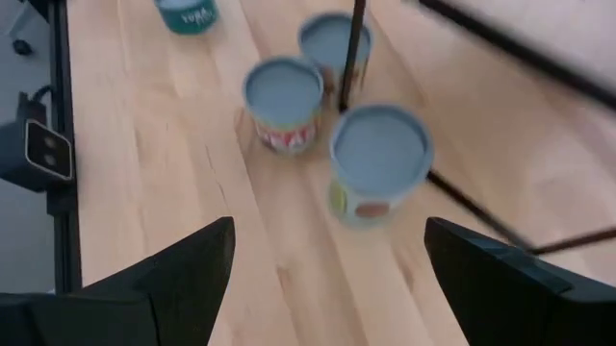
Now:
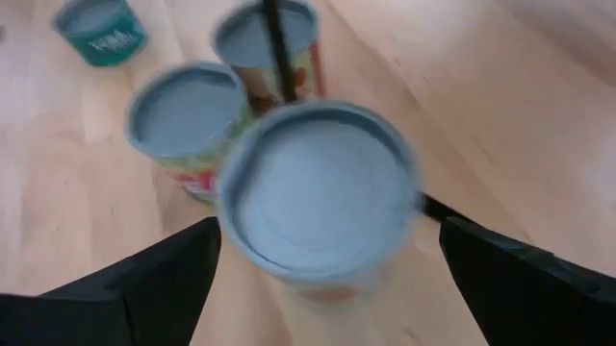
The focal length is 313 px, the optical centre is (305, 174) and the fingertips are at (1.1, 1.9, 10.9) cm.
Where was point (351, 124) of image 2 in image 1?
[400, 119]
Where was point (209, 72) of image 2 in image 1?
[299, 65]
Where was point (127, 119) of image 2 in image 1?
[243, 88]
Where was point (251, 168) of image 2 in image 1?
[342, 137]
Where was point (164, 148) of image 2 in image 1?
[267, 113]
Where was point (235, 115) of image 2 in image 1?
[317, 99]
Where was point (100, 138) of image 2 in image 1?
[190, 95]
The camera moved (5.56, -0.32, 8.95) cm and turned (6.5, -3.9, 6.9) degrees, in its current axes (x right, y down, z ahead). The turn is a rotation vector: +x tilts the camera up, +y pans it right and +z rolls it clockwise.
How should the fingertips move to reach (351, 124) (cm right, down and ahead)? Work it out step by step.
In image 1: (400, 119)
Lens distortion: small
With the camera's turn undone = (400, 119) rotated by (-6.5, 3.9, -6.9) degrees = (417, 142)
Shift in x = 417 - 351 = 66 px
Pixels from centre = 417 - 305 = 112 px
Depth = (focal length * move right - pixels from centre * move ahead) / shift = (313 * 5.56 - 112 * 8.95) / 66 = (1740.28 - 1002.4) / 66 = 737.88 / 66 = 11.2 cm
Right of the camera = (x - centre x) * depth / focal length = (351 - 305) * 11.2 / 313 = 1.6 cm
Down from the camera = (y - centre y) * depth / focal length = (124 - 174) * 11.2 / 313 = -1.8 cm
Offset = (right, down, depth) - fingertips = (1.6, -1.8, 11.2) - (1.1, 1.9, 10.9) = (0.5, -3.7, 0.3) cm
If I closed now, would that point be between the fingertips? no
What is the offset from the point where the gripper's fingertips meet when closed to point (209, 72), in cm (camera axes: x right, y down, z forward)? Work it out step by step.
In image 1: (299, 65)
Lens distortion: small
With the camera's turn undone = (299, 65) rotated by (-6.5, 3.9, -6.9) degrees = (310, 104)
Shift in x = 310 - 209 = 101 px
Pixels from centre = 310 - 305 = 5 px
Depth = (focal length * move right - pixels from centre * move ahead) / shift = (313 * 5.56 - 5 * 8.95) / 101 = (1740.28 - 44.75) / 101 = 1695.53 / 101 = 16.8 cm
Right of the camera = (x - centre x) * depth / focal length = (209 - 305) * 16.8 / 313 = -5.2 cm
Down from the camera = (y - centre y) * depth / focal length = (72 - 174) * 16.8 / 313 = -5.5 cm
Offset = (right, down, depth) - fingertips = (-5.2, -5.5, 16.8) - (1.1, 1.9, 10.9) = (-6.3, -7.4, 5.9) cm
If I closed now, would that point be between the fingertips? no
